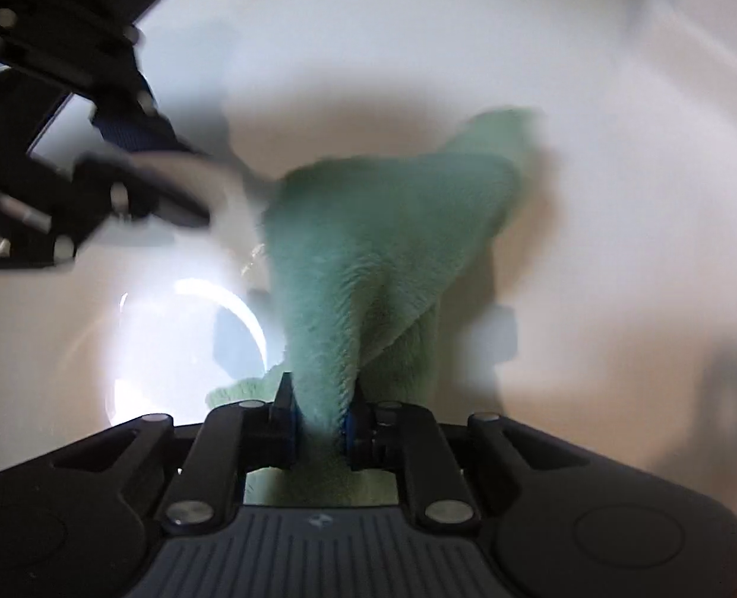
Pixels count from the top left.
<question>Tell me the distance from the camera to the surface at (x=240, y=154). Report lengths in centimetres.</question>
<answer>Around 25.8 centimeters</answer>
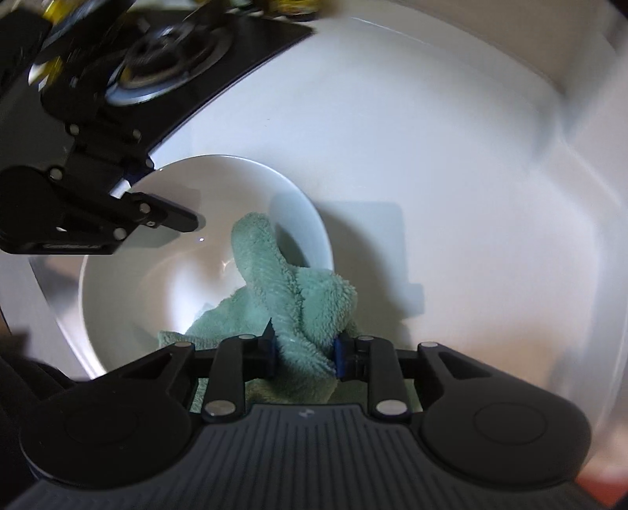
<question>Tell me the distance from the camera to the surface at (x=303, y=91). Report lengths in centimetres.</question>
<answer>Around 30.2 centimeters</answer>
